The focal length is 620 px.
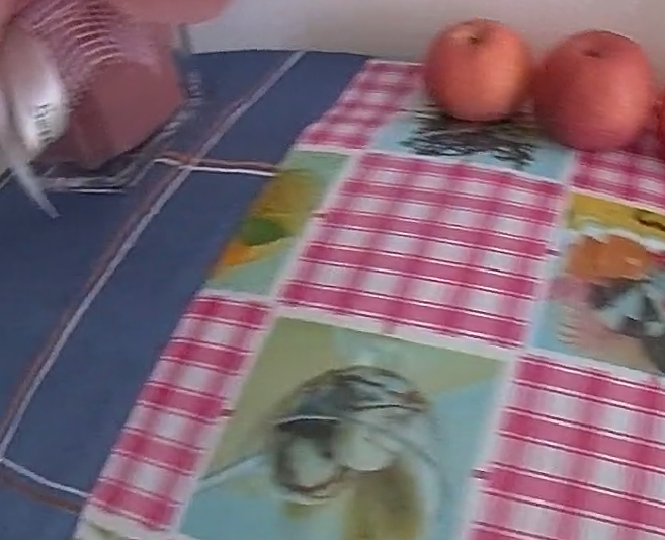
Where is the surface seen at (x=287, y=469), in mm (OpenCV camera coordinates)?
(-20, 82, 252)

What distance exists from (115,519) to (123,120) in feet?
0.889

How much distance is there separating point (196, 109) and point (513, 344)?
0.324 metres

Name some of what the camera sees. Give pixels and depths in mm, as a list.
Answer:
- checked counter (620, 455): 226 mm

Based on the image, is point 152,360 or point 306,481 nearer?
point 306,481

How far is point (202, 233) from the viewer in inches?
14.46

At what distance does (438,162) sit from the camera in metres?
0.368

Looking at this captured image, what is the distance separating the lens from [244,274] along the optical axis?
335 mm

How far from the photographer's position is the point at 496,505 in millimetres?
223

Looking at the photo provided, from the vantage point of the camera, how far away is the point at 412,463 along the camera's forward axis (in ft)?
0.795

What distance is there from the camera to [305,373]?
283 millimetres

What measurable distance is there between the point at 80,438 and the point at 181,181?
0.611ft

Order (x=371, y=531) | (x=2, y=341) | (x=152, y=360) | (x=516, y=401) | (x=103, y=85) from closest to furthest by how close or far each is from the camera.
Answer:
(x=371, y=531) < (x=516, y=401) < (x=152, y=360) < (x=2, y=341) < (x=103, y=85)

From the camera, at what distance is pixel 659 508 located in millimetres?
207

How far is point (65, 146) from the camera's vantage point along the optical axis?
40.4 centimetres

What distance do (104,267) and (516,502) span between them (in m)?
0.276

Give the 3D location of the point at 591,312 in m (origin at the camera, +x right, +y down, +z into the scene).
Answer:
(0.120, 0.017, 0.274)

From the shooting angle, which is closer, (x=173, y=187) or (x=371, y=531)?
(x=371, y=531)
